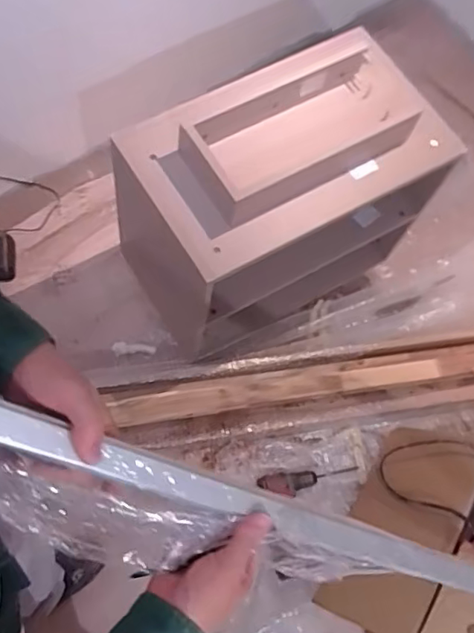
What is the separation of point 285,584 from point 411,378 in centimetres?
57.7

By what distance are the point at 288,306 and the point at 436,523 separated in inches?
23.74

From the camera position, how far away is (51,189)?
160.0 cm

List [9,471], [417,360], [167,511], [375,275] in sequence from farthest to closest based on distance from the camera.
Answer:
[375,275], [417,360], [167,511], [9,471]

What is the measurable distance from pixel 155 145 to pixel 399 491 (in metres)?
0.897

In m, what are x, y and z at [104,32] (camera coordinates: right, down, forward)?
(-0.367, -0.743, 1.622)

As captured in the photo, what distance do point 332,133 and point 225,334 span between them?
519mm

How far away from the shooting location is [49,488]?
0.407 meters

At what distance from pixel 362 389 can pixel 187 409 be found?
0.455 metres

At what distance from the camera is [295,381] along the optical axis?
4.455ft

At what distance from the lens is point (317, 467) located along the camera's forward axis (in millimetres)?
1383

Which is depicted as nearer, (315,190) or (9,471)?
(9,471)

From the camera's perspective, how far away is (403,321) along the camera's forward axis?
149.2cm

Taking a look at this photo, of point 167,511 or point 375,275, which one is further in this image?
point 375,275

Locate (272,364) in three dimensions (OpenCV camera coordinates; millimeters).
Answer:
(80, 128, 1392)

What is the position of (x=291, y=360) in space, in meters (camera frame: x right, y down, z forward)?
(0.125, 0.120, 1.403)

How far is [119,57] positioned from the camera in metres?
1.713

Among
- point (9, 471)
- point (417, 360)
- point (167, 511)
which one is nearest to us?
point (9, 471)

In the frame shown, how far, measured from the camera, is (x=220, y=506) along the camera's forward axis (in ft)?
1.566

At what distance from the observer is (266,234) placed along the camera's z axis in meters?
1.124

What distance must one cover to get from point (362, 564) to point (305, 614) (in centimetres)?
75.9

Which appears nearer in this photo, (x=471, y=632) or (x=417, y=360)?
(x=471, y=632)

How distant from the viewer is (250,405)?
1340 millimetres
